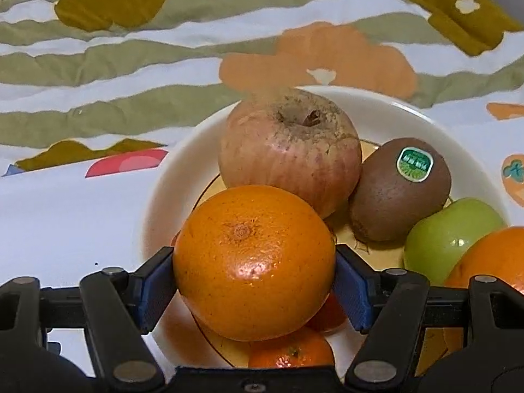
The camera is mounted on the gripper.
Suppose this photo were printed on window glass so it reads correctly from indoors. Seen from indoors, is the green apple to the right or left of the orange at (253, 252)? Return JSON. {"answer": "right"}
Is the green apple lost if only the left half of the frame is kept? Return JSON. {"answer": "yes"}
